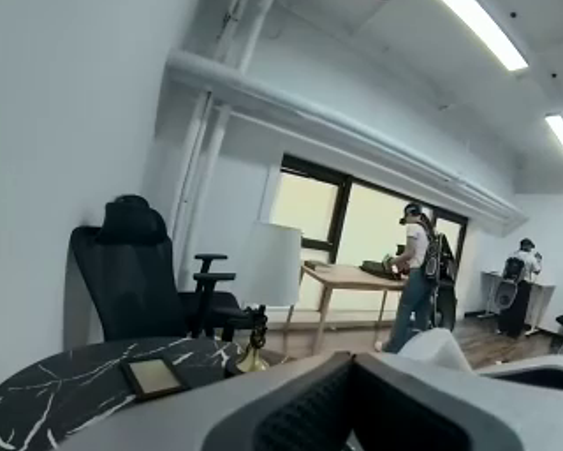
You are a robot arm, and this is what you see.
Q1. Pixel (474, 256) is how far from the camera? Tell me briefly.
A1. Relative to the camera, pixel (474, 256) sits at a depth of 12.3 feet.

Q2. Distance of pixel (139, 69) relative to pixel (377, 85)? Tell me briefly.
A2. Measured point to point, pixel (377, 85) and pixel (139, 69) are 8.1 feet apart.

Q3. Which of the two, pixel (259, 342) or pixel (139, 69), is further from the camera? Tell me briefly.
A3. Of pixel (259, 342) and pixel (139, 69), the camera is farther from pixel (139, 69).

Q4. Which of pixel (329, 205) and pixel (278, 143) is the camera farther from? Tell me briefly.
A4. Between pixel (329, 205) and pixel (278, 143), the more distant from the lens is pixel (329, 205).

